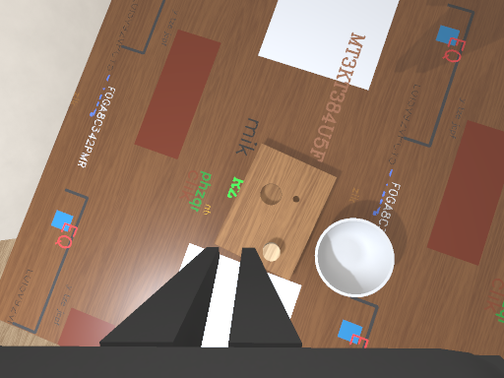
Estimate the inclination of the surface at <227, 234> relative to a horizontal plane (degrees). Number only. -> 0
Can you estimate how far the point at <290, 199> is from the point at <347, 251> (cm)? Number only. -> 9.0
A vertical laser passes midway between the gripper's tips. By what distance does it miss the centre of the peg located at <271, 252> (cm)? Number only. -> 3.8
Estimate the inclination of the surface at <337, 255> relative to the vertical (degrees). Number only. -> 90
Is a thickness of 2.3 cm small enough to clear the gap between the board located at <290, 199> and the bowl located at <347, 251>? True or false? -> false
